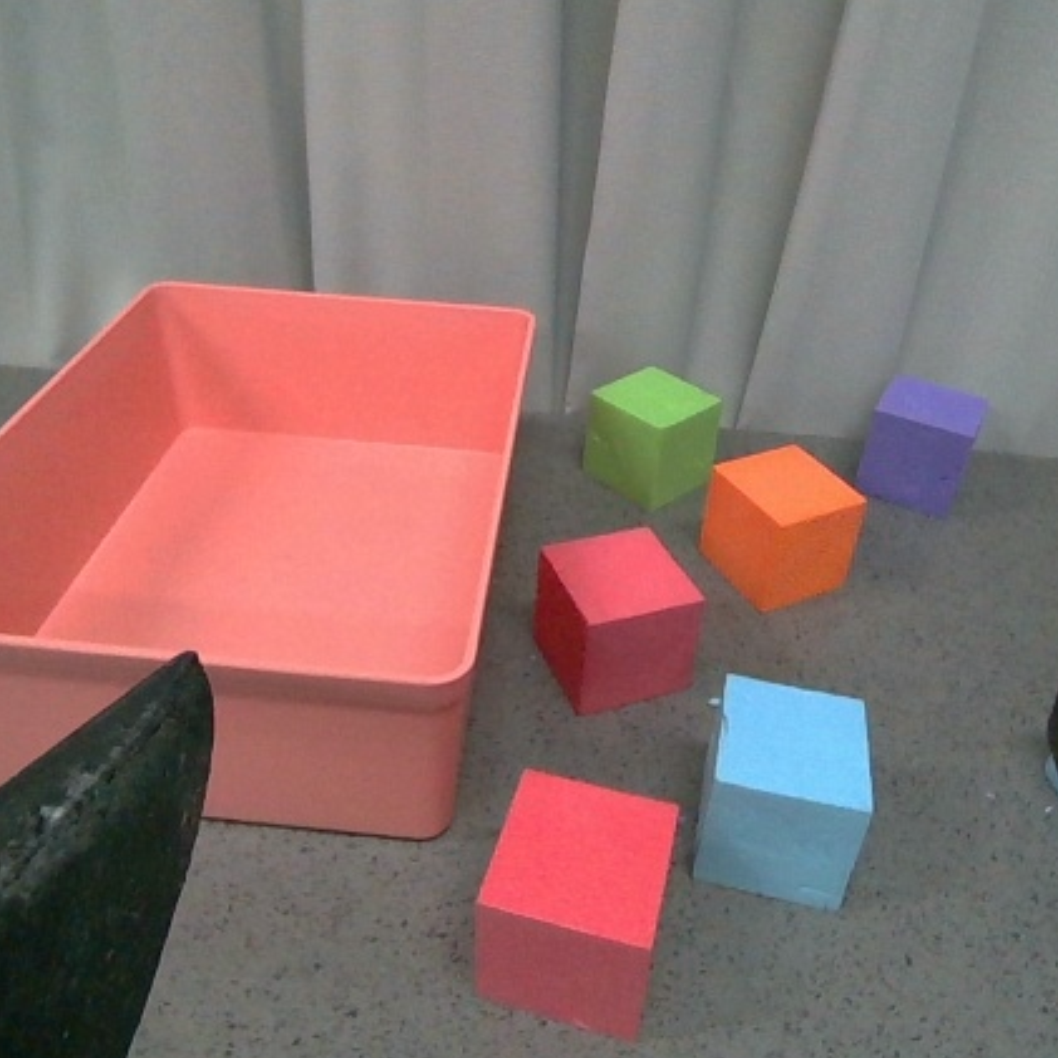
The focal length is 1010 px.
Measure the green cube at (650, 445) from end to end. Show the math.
Actual size ≈ 9.3 cm
Edges: (643, 505), (659, 371)
Size in the image = sqrt((659 - 643)^2 + (505 - 371)^2) = 135 px
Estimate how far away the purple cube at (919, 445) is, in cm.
67.3
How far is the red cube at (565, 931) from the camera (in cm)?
35.5
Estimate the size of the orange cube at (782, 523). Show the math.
Actual size ≈ 10.1 cm
Edges: (765, 610), (798, 445)
Size in the image = sqrt((798 - 765)^2 + (610 - 445)^2) = 168 px
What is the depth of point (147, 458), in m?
0.63
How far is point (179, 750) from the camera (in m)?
0.09
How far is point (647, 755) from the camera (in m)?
0.47
